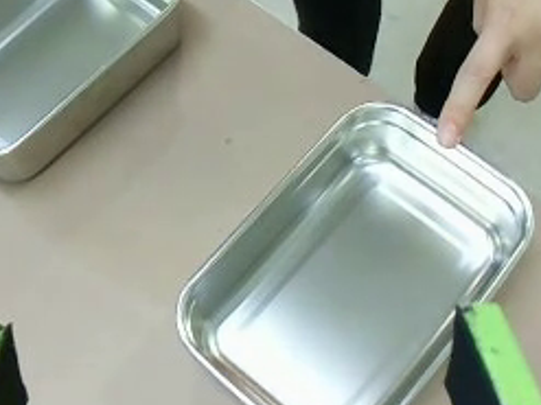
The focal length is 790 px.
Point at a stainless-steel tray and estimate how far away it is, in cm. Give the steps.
Pixel: (320, 309)
Endpoints: (246, 401), (468, 153)
Size in the image = sqrt((468 - 246)**2 + (401 - 153)**2) = 333 px
Actual size ~ 18.6 cm
Depth = focal length * actual size / size in the image = 790 * 18.6 / 333 = 44.1 cm
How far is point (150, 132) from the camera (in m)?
0.520
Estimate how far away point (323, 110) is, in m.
0.514
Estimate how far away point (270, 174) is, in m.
0.495
